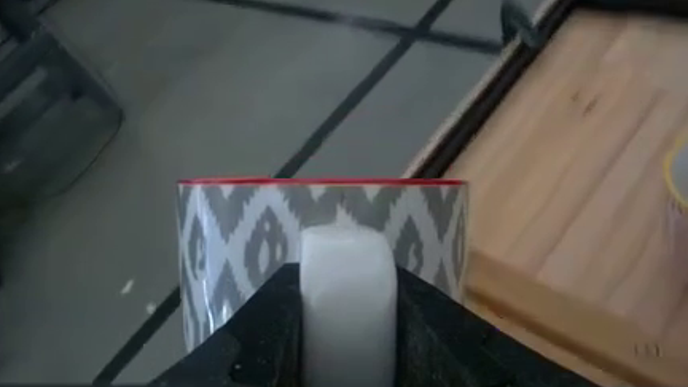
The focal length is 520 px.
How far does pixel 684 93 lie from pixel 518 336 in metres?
0.376

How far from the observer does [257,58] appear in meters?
2.361

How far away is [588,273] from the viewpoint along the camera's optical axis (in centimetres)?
43.3

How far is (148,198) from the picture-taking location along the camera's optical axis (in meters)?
1.994

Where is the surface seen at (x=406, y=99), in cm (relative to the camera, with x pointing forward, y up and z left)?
(183.0, 32.7, -21.4)

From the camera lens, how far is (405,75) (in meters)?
1.914

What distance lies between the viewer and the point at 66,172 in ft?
7.660

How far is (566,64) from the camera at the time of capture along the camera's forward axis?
0.580m

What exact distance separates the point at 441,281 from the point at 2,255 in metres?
2.511

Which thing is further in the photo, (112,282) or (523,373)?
(112,282)

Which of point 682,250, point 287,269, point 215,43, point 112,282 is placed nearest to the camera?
point 287,269

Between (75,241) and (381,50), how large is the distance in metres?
1.447

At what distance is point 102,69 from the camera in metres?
2.906

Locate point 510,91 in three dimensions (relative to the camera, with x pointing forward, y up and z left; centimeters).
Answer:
(58.2, 11.1, -18.0)

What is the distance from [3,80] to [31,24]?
0.284 metres

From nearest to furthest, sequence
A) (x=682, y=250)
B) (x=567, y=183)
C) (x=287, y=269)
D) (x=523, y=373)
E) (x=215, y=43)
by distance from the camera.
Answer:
1. (x=523, y=373)
2. (x=287, y=269)
3. (x=682, y=250)
4. (x=567, y=183)
5. (x=215, y=43)

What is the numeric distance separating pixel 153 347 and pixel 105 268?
465 millimetres

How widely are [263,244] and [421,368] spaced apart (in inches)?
2.17

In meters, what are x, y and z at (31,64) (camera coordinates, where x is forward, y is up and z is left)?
(2.290, 0.605, 1.465)

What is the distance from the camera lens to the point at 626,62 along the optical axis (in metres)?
0.551

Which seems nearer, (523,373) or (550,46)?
(523,373)

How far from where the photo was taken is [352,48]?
7.006ft

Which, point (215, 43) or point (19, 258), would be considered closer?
point (19, 258)
